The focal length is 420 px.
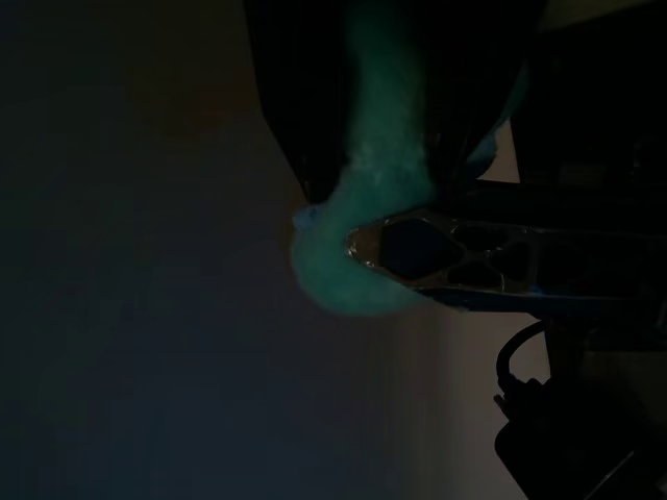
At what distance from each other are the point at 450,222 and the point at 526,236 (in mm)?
16

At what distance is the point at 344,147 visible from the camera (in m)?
0.077

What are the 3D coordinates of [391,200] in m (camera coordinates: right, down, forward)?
(0.011, -0.009, 0.083)

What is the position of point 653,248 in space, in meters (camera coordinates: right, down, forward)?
(0.062, 0.001, 0.082)

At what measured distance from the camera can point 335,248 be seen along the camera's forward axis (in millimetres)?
91

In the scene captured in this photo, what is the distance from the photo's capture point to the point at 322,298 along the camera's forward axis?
0.333ft

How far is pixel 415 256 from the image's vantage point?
87 mm

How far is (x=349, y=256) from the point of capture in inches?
3.58

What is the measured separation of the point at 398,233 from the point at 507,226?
0.070 ft

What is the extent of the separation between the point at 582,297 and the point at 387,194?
0.045m

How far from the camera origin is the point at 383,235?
8.6 centimetres

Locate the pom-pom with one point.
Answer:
[375, 157]

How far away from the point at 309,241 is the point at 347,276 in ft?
0.038

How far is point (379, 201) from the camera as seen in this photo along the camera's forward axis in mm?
83

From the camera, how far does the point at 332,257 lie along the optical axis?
3.63 inches
